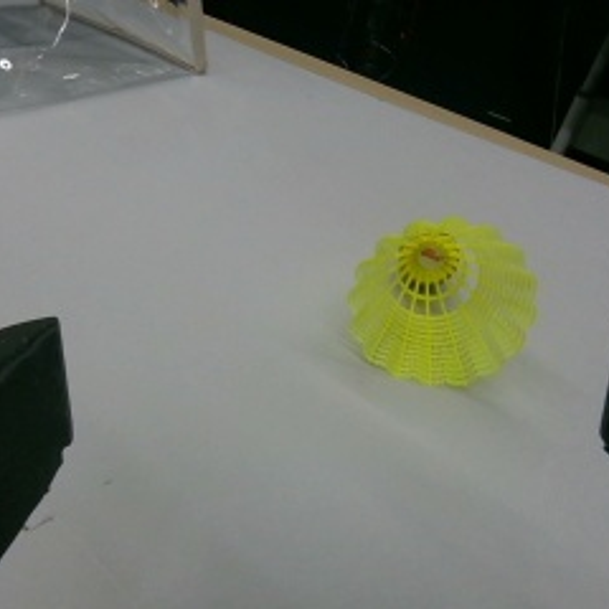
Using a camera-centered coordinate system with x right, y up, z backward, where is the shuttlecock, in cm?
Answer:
6.5, 0.0, -23.4
